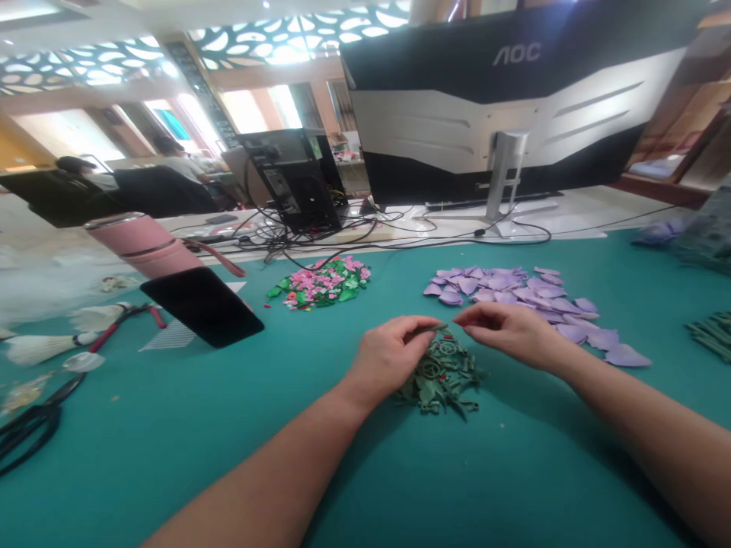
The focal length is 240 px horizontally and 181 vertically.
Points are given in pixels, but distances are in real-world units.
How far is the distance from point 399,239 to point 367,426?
544 millimetres

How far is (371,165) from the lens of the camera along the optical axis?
0.677 meters

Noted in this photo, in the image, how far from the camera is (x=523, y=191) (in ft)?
2.637

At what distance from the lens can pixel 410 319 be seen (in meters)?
0.259

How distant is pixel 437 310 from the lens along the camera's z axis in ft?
1.304

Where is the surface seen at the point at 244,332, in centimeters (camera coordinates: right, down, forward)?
(-19.4, 12.9, 42.6)

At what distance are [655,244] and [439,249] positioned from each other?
18.28 inches

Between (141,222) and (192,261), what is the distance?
0.080 metres

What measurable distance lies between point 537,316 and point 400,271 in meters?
0.336

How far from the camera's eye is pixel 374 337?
0.818 ft

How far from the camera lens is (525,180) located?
0.760m

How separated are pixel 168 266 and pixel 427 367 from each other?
0.398 metres

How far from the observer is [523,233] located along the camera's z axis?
23.40 inches

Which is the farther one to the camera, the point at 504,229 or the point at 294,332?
the point at 504,229

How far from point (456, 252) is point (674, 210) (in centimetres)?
51.8

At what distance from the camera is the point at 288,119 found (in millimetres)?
6677

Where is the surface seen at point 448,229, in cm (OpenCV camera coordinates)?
(24.5, -17.3, 66.9)

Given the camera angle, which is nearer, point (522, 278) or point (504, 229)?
point (522, 278)

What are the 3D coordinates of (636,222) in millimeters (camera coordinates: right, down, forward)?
(674, -171, 495)

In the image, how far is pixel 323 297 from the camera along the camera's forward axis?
1.603 ft
